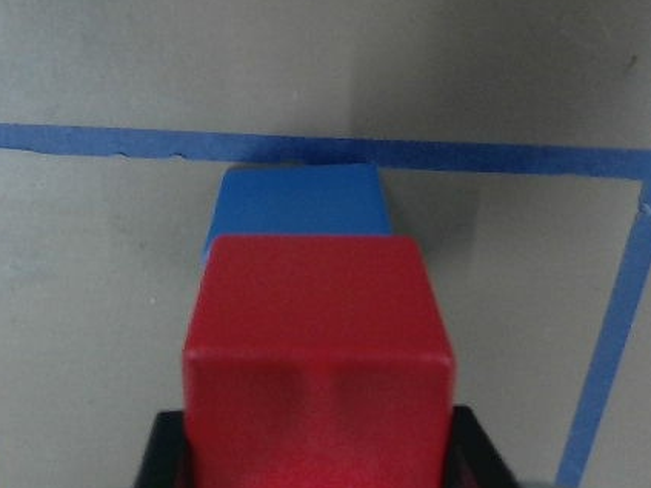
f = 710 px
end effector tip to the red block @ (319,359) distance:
4 cm
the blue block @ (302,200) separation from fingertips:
7 cm
